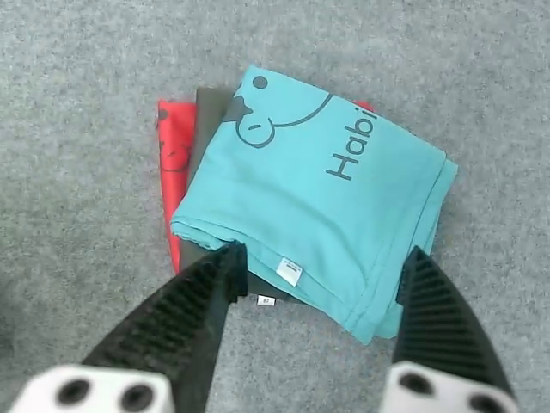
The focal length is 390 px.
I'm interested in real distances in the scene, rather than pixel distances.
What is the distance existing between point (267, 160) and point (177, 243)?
8.7cm

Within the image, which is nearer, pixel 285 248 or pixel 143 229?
pixel 285 248

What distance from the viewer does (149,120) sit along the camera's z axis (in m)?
0.310

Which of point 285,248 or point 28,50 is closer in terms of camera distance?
point 285,248

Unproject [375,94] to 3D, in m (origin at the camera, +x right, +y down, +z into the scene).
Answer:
(0.089, -0.091, 0.332)

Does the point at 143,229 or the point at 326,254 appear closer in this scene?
the point at 326,254

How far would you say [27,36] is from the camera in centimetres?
30.8

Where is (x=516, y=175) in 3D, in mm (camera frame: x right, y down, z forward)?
(213, -23, 340)

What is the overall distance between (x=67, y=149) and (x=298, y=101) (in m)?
0.180

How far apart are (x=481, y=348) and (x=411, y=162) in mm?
205

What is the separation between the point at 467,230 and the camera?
0.333 m

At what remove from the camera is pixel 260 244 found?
0.239 metres

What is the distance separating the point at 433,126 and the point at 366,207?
126 mm

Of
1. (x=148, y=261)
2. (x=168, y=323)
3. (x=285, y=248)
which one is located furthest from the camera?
(x=148, y=261)

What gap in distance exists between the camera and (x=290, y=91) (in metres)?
0.278

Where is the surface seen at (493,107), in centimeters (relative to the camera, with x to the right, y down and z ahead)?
(19.5, -8.3, 34.1)

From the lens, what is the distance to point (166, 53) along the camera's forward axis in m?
0.317

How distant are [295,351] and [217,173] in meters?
0.152

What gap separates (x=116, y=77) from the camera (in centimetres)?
31.1

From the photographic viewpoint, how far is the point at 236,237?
23.9cm

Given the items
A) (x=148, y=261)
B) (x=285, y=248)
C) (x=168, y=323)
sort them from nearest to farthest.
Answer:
1. (x=168, y=323)
2. (x=285, y=248)
3. (x=148, y=261)

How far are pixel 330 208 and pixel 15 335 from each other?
0.805 ft

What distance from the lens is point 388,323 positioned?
0.815ft
